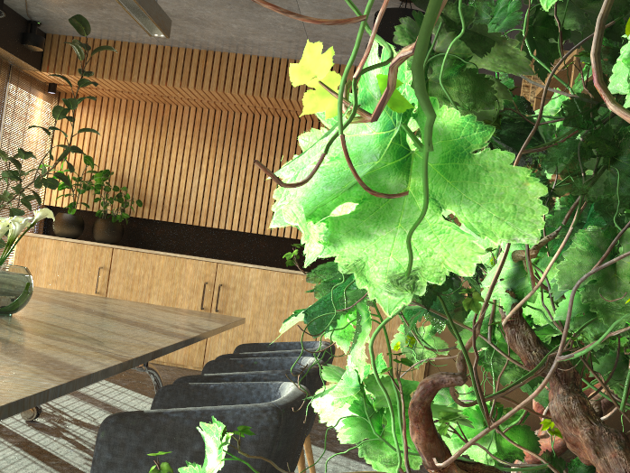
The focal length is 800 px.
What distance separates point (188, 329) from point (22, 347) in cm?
155

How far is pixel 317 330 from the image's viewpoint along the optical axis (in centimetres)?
77

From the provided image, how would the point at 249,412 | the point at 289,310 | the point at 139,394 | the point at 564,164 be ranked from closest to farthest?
the point at 564,164 < the point at 249,412 < the point at 139,394 < the point at 289,310

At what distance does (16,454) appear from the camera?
4.71m

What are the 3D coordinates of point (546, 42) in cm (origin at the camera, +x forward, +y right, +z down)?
(99, 28, -23)

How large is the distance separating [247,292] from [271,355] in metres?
4.70

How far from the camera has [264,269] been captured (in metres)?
8.97

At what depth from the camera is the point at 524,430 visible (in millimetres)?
1027

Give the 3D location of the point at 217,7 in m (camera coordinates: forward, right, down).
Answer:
(7.02, -0.86, -2.01)

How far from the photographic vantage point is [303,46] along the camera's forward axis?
7.94 metres

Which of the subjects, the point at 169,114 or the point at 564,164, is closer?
the point at 564,164

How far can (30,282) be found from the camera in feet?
12.5

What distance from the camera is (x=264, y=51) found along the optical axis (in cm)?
834

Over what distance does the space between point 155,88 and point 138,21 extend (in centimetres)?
336

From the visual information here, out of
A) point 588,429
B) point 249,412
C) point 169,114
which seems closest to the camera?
point 588,429

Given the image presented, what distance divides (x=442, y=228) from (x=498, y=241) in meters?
0.02

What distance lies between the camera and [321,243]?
0.98 feet

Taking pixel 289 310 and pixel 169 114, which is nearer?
pixel 289 310

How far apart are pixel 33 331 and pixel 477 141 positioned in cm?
335

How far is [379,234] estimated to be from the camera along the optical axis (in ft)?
0.98

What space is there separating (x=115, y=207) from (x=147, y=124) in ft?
3.60

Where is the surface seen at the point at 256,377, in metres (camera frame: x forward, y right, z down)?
(3.40, -0.25, 0.60)

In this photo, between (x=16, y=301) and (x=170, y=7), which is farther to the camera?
(x=170, y=7)
